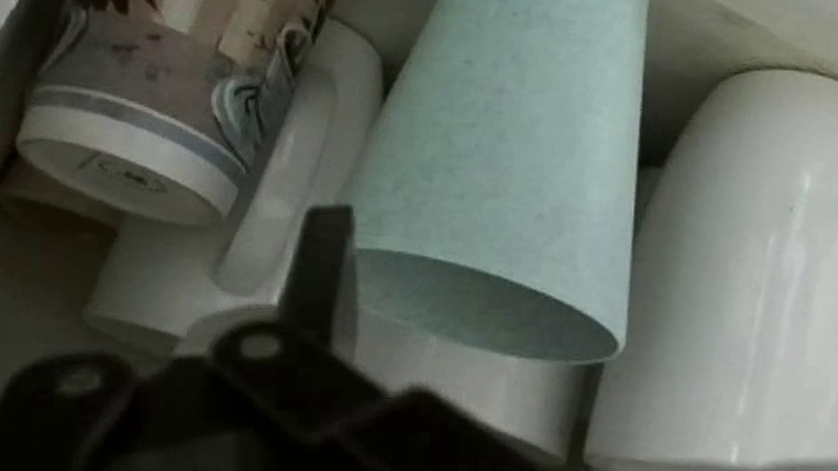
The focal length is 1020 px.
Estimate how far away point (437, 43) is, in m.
0.281
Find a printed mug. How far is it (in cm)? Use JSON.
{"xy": [195, 15], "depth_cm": 30.8}
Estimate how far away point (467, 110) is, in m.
0.260
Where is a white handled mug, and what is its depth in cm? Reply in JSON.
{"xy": [298, 179], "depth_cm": 35.4}
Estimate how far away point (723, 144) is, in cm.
35.9
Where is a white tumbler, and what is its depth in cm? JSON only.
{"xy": [765, 263], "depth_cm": 33.2}
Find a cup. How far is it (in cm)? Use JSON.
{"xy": [513, 126], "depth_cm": 25.7}
